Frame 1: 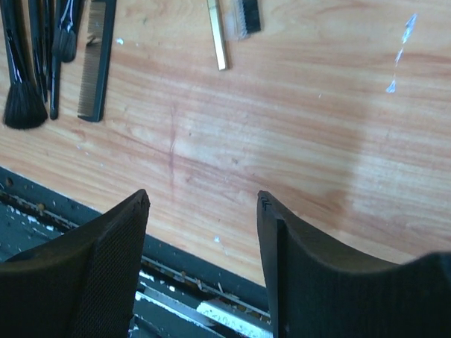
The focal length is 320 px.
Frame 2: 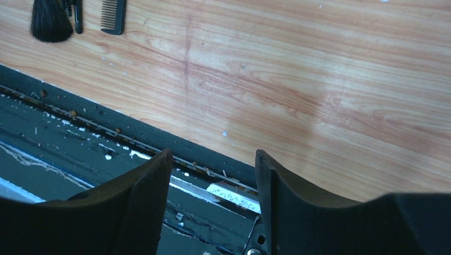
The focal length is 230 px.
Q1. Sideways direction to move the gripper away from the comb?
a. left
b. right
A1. b

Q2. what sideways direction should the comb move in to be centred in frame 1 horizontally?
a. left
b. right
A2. b

